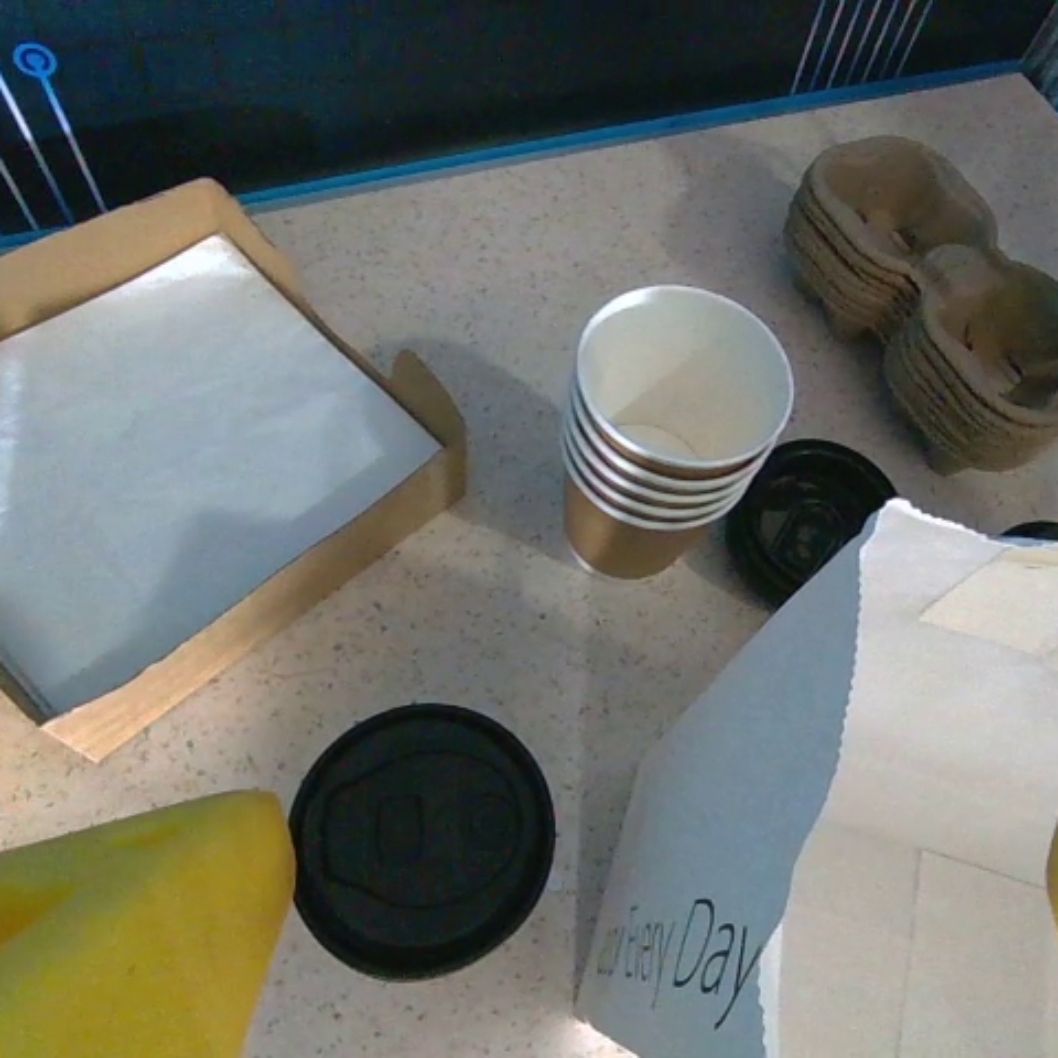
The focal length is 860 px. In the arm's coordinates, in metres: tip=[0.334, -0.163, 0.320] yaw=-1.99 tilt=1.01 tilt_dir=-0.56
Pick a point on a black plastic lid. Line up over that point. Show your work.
Black plastic lid: at (422, 825)
Spot straight below the gripper: (502, 973)
Offset right in the picture ≈ -0.037 m
Offset up in the picture ≈ 0.038 m
Picture right, in the arm's axes = (cos(yaw), sin(yaw)) = (cos(-1.99), sin(-1.99)) = (-0.407, -0.913)
Picture up, in the arm's axes = (-sin(yaw), cos(yaw)) = (0.913, -0.407)
Move = offset right · picture right + offset up · picture up = -0.037 · (-0.407, -0.913) + 0.038 · (0.913, -0.407) = (0.050, 0.018) m
Target = tip + move = (0.334, -0.163) + (0.050, 0.018) = (0.384, -0.145) m
Length of the move = √(0.050² + 0.018²) = 0.053 m
Lined up before the move (within 0.02 m)? 0.053 ≥ 0.02, so no
